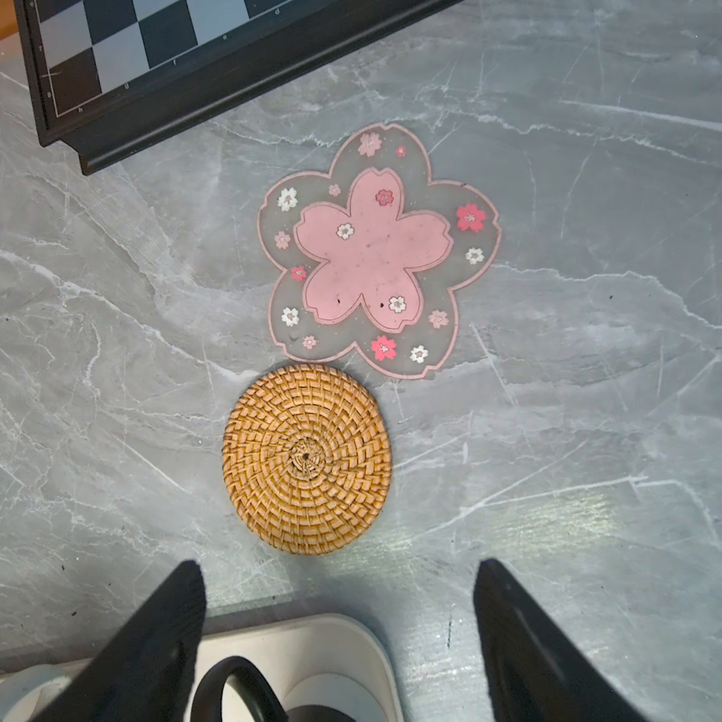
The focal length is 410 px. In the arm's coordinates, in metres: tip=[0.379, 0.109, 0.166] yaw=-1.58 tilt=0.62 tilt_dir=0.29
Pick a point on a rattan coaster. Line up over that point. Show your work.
Rattan coaster: at (305, 437)
Spot straight below the gripper: (387, 473)
Error right in the picture ≈ -0.049 m
Error up in the picture ≈ 0.019 m
Picture right, in the arm's axes = (cos(yaw), sin(yaw)) = (cos(-1.58), sin(-1.58)) = (-0.009, -1.000)
Picture up, in the arm's axes = (-sin(yaw), cos(yaw)) = (1.000, -0.009)
Move = error right × picture right + error up × picture up = -0.049 × (-0.009, -1.000) + 0.019 × (1.000, -0.009) = (0.019, 0.049) m
New position = tip + move = (0.379, 0.109) + (0.019, 0.049) = (0.398, 0.158) m
Length of the move = √(0.019² + 0.049²) = 0.053 m
Lined up before moving (within 0.02 m)? 0.053 ≥ 0.02, so no
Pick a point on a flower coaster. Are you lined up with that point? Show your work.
Flower coaster: at (378, 236)
Spot straight below the gripper: (387, 473)
Error right in the picture ≈ -0.002 m
Error up in the picture ≈ 0.137 m
Picture right, in the arm's axes = (cos(yaw), sin(yaw)) = (cos(-1.58), sin(-1.58)) = (-0.009, -1.000)
Picture up, in the arm's axes = (-sin(yaw), cos(yaw)) = (1.000, -0.009)
Move = error right × picture right + error up × picture up = -0.002 × (-0.009, -1.000) + 0.137 × (1.000, -0.009) = (0.137, 0.001) m
New position = tip + move = (0.379, 0.109) + (0.137, 0.001) = (0.516, 0.110) m
Length of the move = √(0.137² + 0.001²) = 0.137 m
Lined up (within 0.02 m)? 0.137 ≥ 0.02, so no
